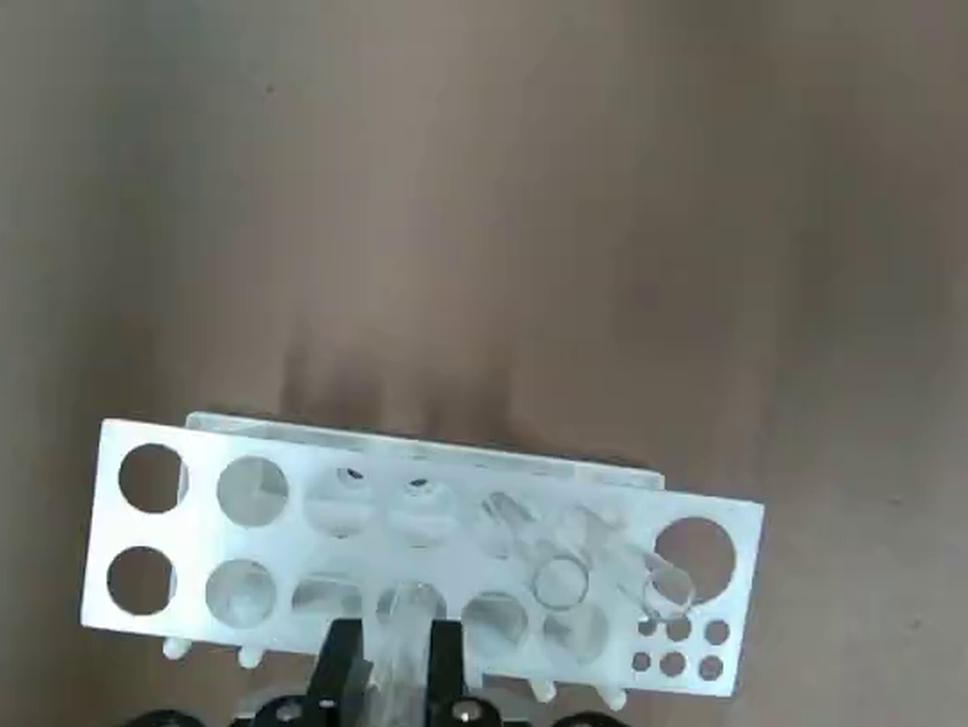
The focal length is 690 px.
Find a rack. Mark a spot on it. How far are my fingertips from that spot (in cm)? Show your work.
Where the fingertips would meet: pixel (399, 658), depth ~ 15.6 cm
Rack: pixel (243, 490), depth ~ 22.8 cm
Forward = object depth - fingertip depth = 22.8 - 15.6 = 7.2 cm
Right of the fingertips ~ -5.5 cm
Down from the fingertips ~ -3.2 cm
Distance = sqrt(forward**2 + right**2 + down**2) = sqrt(7.2**2 + (-5.5)**2 + (-3.2)**2) = 9.6 cm
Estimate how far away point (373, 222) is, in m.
0.317
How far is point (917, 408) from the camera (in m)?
0.336
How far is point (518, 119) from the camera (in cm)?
31.7
